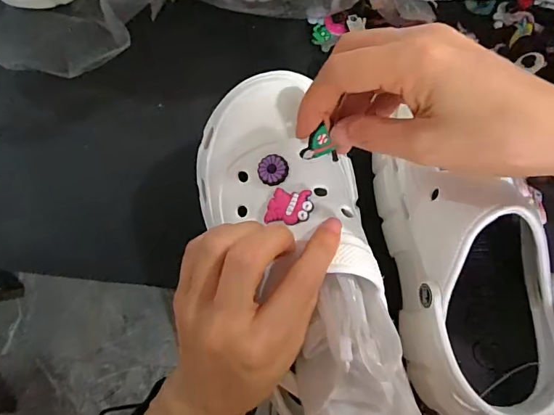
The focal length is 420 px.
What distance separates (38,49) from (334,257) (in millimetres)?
346

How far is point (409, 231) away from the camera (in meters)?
0.30

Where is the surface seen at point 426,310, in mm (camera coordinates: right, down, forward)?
(96, 65, 267)

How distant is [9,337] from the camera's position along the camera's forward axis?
1.07 meters

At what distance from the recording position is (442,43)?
19.2 cm

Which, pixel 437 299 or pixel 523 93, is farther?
pixel 437 299

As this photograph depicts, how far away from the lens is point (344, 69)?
21.1 centimetres

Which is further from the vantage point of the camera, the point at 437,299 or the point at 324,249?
the point at 437,299

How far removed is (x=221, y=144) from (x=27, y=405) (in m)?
1.09

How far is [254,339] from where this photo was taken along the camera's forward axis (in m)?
0.22

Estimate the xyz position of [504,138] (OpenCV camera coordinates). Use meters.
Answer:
(0.101, -0.031, 0.186)

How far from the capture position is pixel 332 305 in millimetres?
253

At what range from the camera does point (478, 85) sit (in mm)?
185

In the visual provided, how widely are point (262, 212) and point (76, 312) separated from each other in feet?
3.67

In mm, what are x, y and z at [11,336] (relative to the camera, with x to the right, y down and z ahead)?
(-656, 319, 1070)

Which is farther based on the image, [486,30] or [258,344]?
[486,30]

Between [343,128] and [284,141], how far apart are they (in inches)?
1.74

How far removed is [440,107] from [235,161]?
0.442 ft

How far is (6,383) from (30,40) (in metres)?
0.95

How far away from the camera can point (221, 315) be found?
0.706 ft

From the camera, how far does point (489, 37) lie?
1.307 feet

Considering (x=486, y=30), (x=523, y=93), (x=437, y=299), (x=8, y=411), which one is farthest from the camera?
(x=8, y=411)

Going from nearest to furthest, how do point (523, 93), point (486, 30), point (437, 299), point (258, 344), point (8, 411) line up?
point (523, 93)
point (258, 344)
point (437, 299)
point (486, 30)
point (8, 411)
